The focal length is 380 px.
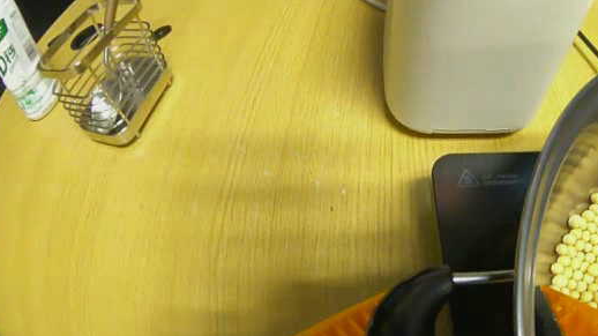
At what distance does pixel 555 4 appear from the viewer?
0.146 m

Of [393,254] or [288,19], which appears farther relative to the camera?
[288,19]

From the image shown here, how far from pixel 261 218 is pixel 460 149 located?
0.542ft

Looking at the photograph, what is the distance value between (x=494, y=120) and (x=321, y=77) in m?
0.164

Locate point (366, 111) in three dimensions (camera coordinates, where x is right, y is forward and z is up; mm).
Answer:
(57, 310, 54)

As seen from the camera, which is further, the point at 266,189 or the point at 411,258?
the point at 266,189

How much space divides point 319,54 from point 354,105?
0.083 m

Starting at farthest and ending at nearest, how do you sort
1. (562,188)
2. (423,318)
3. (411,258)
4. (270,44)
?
(270,44)
(411,258)
(562,188)
(423,318)

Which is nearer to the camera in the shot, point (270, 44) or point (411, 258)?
point (411, 258)

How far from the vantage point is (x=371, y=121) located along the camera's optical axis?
303 mm

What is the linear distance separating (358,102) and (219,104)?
129 millimetres

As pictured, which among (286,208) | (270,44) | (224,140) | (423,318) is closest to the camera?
(423,318)

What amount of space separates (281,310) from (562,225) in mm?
181

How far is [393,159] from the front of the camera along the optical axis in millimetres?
280

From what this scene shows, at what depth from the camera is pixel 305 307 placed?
23.1 cm

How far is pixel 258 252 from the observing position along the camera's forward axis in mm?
257

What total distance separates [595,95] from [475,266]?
0.371ft

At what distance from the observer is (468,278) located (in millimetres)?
127

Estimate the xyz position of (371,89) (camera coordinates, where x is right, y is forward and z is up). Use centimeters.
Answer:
(6.3, 32.3, 7.9)

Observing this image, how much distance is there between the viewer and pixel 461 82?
0.715 feet

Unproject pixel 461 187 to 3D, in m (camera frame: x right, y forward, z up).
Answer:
(0.090, 0.195, -0.013)

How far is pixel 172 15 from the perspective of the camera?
443mm

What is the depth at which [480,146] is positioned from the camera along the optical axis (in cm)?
27.1
